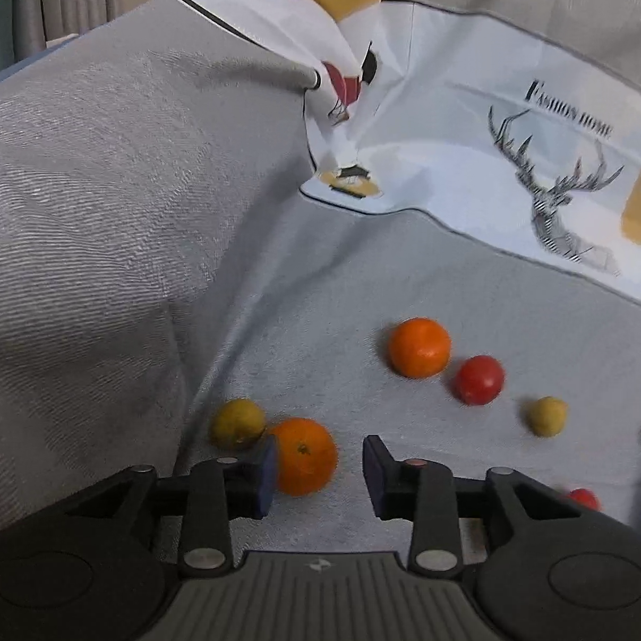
**Question:** If this picture were projected onto a translucent screen, which side would the cherry tomato located at <479, 379> be on for someone watching from behind it: right or left?
(A) left
(B) right
**Answer:** (A) left

**Question:** Is a leftward move in the image the correct choice for getting from the cherry tomato located at <479, 379> to the small yellow fruit located at <237, 425>?
(A) no
(B) yes
**Answer:** (B) yes

**Question:** If you guide a person facing the camera toward the larger orange located at <420, 344> by clock directions, with 12 straight ahead, is it closer to 9 o'clock or 3 o'clock?
(A) 3 o'clock
(B) 9 o'clock
**Answer:** (B) 9 o'clock

**Question:** If this photo were printed on thin paper and viewed through the back against a light, would the larger orange located at <420, 344> appear to the right or left of the small yellow fruit located at <237, 425>?
(A) left
(B) right
**Answer:** (A) left

